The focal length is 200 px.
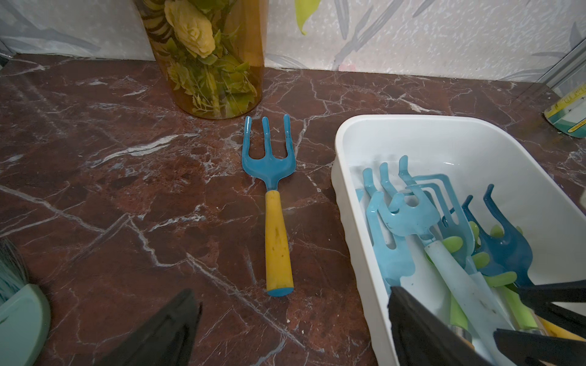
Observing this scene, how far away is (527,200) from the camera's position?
244 mm

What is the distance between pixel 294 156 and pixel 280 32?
0.249 m

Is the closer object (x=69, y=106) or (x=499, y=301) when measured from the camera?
(x=499, y=301)

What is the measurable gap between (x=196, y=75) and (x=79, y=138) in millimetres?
165

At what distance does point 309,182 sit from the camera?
0.893ft

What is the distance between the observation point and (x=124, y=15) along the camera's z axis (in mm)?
334

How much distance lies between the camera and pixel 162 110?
11.88 inches

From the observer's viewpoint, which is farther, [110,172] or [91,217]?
[110,172]

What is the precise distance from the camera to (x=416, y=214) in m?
0.246

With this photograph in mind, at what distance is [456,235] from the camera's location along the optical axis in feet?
0.731

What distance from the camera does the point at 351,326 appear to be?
0.639 ft

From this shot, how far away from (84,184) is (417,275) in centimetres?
38.3

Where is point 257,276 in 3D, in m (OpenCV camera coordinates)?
(-0.035, 0.089, 0.206)

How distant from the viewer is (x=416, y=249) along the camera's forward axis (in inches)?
9.52

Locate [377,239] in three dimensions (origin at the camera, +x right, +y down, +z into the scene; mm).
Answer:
(97, 62, 233)

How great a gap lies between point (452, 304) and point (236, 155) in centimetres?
28.9

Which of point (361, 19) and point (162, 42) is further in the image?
point (361, 19)

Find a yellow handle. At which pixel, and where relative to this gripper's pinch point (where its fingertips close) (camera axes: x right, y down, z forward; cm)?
(275, 222), offset (-1.7, -1.1, 12.0)
